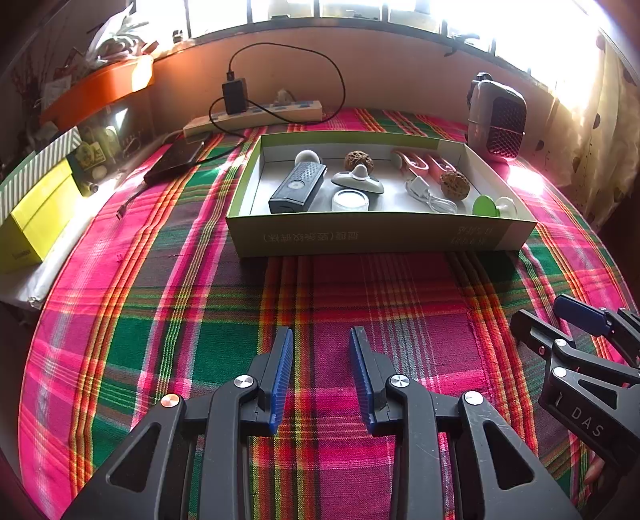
Query: quick check: the small heater at 498,118 or the white round container at 350,199 closer to cam?
Result: The white round container.
Query: Give me the depth of the dark phone at 175,158. Roughly is fine. Write numbers in words.
Result: Two hundred seventy millimetres.
Query: Let me check the distance from the shallow green-and-white cardboard box at 376,234 to the white round container at 350,199. Roughly is fine. Write numbers in words.
Result: Forty millimetres.
Query: How far away from the viewer does the power strip at 256,116 sit? Roughly is fine. Write numbers in words.
Result: Three hundred forty-nine millimetres.
